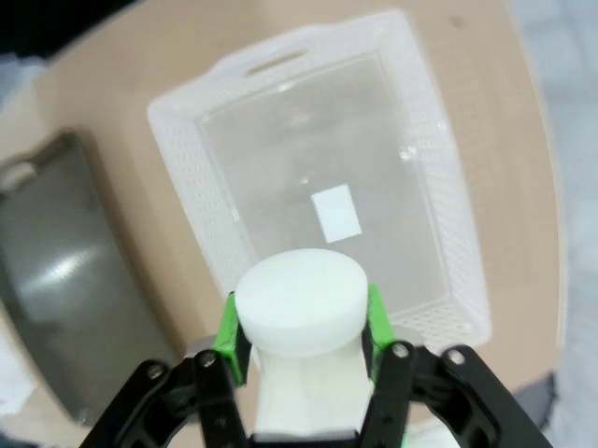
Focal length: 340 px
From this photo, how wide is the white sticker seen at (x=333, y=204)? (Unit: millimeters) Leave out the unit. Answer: 36
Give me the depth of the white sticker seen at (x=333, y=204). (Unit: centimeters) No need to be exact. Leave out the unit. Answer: 32
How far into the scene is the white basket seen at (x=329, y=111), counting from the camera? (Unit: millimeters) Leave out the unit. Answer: 301
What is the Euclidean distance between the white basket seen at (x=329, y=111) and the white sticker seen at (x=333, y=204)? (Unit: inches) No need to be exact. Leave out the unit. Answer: 3
